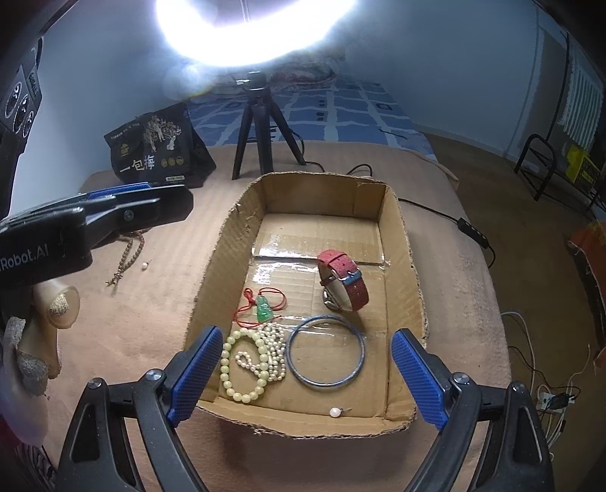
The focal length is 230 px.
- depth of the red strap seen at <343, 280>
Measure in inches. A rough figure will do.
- 7 in
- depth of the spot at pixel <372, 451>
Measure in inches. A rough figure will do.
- 6 in
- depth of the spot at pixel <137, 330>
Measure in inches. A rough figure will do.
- 9 in
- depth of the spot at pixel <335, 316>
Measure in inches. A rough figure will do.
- 9 in
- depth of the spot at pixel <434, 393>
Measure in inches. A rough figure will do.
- 3 in
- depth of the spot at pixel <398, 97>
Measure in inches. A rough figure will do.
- 45 in
